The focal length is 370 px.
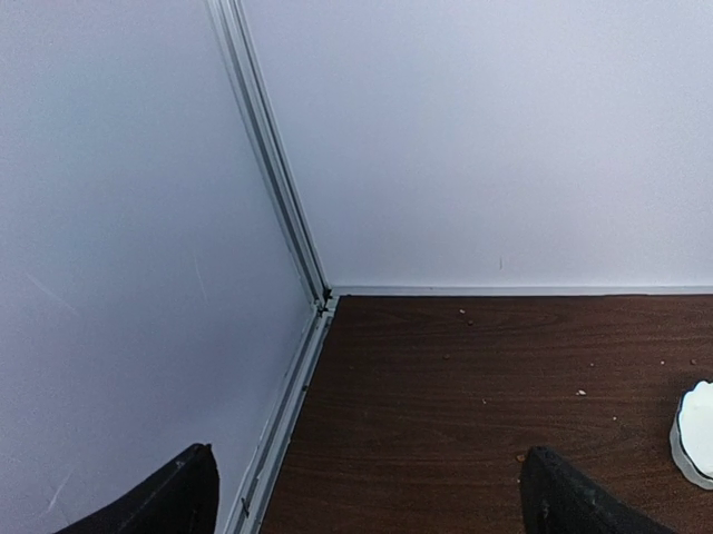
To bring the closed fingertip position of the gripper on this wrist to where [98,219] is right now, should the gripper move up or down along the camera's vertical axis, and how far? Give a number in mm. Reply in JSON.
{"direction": "up", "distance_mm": 101}

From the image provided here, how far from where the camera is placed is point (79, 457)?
0.714 feet

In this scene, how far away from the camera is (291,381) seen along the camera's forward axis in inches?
20.62

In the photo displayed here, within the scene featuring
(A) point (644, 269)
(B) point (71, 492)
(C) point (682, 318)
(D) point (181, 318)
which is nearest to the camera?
(B) point (71, 492)

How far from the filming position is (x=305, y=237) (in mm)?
598

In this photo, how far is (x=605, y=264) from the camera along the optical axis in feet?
1.662

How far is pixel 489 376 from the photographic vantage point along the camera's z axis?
1.490ft

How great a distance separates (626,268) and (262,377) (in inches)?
22.88

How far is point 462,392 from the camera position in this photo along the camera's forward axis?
0.445 meters

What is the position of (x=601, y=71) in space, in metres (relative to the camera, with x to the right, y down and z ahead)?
(0.283, -0.248, 0.343)

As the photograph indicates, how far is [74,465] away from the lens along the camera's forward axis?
211 mm

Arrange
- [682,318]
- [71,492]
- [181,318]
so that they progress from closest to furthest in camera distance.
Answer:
1. [71,492]
2. [181,318]
3. [682,318]

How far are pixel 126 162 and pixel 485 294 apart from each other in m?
0.512

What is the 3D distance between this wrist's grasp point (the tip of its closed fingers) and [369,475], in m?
0.337

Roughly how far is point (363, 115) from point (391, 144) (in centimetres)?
5.4

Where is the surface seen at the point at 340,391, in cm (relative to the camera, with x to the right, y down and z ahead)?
(-3.4, 15.0, 48.3)

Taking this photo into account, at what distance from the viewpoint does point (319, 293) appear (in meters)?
0.656

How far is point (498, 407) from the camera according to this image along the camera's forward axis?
0.417 metres

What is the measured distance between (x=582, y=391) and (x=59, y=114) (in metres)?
0.605

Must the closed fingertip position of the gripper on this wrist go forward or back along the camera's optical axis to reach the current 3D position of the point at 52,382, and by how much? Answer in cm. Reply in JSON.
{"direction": "forward", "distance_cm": 11.2}

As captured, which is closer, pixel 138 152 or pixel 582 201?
pixel 138 152

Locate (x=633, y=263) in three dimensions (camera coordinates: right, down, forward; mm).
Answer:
(423, -24, 491)

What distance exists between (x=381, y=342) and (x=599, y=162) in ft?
1.306

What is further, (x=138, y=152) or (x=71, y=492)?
(x=138, y=152)

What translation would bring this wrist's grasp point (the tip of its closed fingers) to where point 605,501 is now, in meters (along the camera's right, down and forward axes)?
(0.050, -0.006, -0.034)

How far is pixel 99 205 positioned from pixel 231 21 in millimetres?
296

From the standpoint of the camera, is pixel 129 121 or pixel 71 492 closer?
pixel 71 492
